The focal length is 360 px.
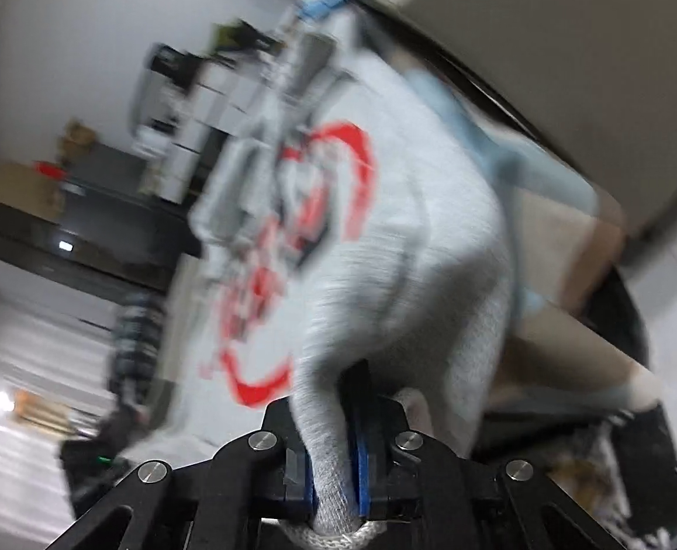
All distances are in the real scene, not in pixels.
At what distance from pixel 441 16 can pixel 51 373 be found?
3388mm

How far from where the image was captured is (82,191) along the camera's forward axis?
1726 millimetres

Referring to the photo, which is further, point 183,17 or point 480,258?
point 183,17

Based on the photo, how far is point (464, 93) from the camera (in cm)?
23.1

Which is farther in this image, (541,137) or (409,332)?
(541,137)

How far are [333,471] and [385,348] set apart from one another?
0.147 feet

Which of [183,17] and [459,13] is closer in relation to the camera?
[459,13]

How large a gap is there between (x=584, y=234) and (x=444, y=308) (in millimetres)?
119

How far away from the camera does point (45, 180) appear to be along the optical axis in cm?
190.5

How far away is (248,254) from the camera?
0.39m

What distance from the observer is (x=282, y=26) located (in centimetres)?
159.0

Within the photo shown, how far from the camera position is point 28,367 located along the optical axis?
2121mm

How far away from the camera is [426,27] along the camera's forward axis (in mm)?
169

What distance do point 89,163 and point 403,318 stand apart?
2.43 m

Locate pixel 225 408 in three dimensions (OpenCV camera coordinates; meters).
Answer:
(-0.106, 0.126, 0.311)

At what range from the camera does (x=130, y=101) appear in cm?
178.9

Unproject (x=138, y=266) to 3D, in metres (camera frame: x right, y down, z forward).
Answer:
(-1.437, -0.060, 2.315)
